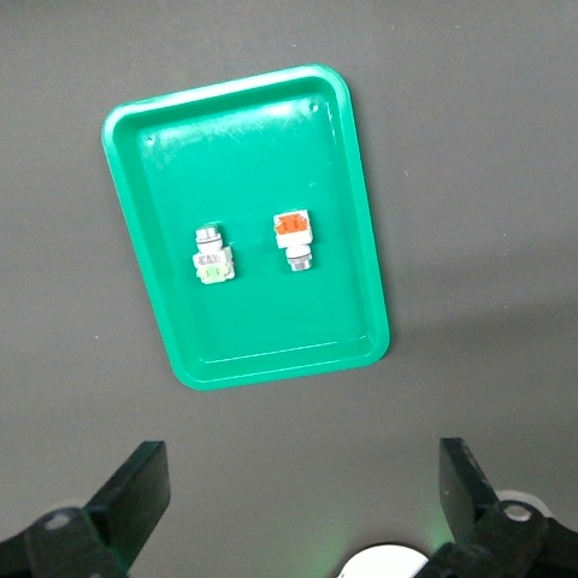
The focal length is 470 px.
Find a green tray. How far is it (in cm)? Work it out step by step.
Position in the image: (236, 153)
Edge pixels: (219, 85), (278, 379)
Size in pixels = √((278 − 219)² + (379 − 85)²) = 300 px
Physical size ≈ 33.1 cm
Distance from the camera = focal length × physical size ÷ size in pixels = 470 × 33.1 ÷ 300 = 51.9 cm
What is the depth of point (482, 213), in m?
0.522
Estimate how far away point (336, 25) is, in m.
0.473
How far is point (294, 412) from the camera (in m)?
0.603
